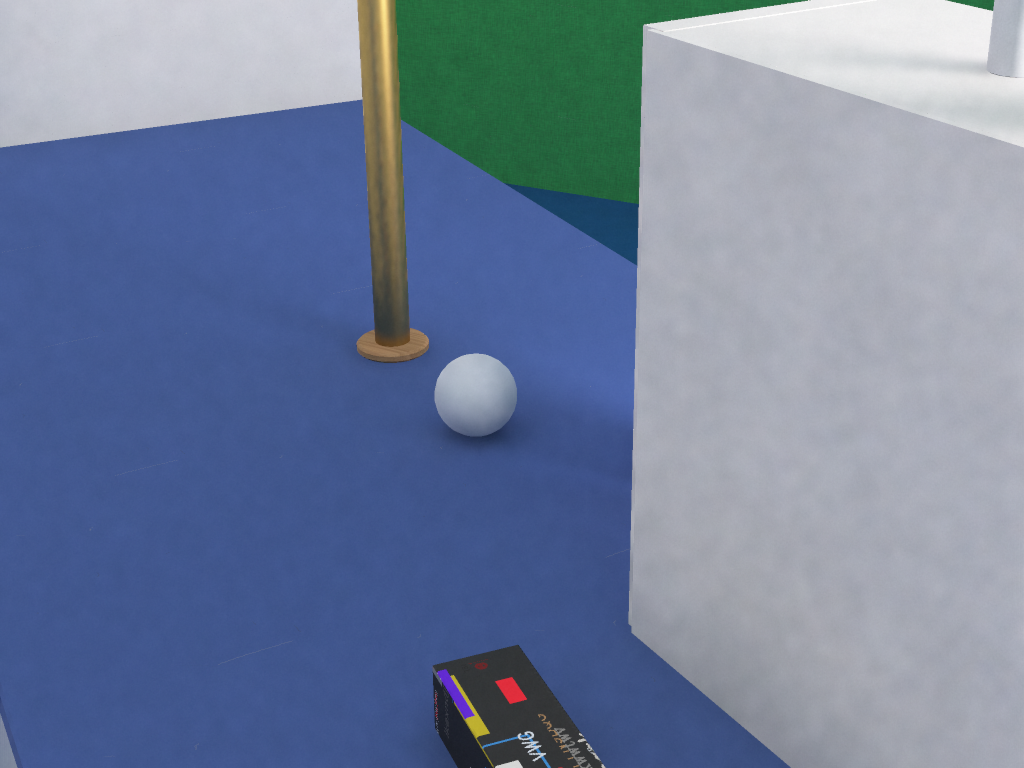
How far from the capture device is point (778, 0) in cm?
383.4

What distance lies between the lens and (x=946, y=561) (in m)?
0.616

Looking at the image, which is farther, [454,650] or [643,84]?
[454,650]

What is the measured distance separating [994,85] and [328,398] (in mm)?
619

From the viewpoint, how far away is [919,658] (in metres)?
0.644

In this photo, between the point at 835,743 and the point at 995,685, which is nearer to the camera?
the point at 995,685

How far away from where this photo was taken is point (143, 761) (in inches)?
29.69

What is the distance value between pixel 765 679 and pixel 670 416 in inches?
5.33

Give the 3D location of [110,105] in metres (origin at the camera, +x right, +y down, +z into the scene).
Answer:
(-0.455, -0.316, 1.752)

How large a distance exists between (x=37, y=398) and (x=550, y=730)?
0.574m

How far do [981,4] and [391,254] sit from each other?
283.4 centimetres

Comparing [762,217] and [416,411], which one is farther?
[416,411]

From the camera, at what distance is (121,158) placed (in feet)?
5.488

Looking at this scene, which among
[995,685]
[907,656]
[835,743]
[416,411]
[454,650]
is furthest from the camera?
[416,411]

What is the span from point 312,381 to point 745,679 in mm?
492

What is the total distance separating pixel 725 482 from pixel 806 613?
0.074m

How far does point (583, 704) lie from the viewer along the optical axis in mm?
791

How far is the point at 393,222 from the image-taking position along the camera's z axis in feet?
3.756

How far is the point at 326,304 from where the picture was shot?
4.222 feet

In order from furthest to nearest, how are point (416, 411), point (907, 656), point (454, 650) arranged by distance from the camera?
1. point (416, 411)
2. point (454, 650)
3. point (907, 656)

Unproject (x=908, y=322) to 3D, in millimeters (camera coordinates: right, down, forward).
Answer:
(155, -24, 604)

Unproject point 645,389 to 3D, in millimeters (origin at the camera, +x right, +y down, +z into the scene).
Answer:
(67, 3, 780)

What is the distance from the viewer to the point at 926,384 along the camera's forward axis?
603 millimetres
